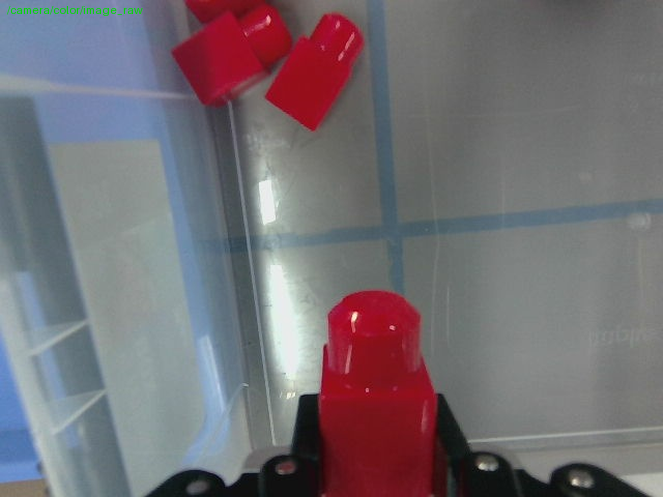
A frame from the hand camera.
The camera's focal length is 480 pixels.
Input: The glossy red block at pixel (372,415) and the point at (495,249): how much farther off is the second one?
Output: about 18.4 cm
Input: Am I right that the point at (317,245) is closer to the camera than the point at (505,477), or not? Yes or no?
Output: no
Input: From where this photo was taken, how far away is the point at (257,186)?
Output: about 29.9 cm
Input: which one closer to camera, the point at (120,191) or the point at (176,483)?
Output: the point at (176,483)
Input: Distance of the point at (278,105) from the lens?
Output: about 25.9 cm
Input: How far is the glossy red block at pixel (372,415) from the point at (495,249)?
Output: about 21.1 cm
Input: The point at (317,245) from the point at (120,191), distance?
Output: about 14.0 cm
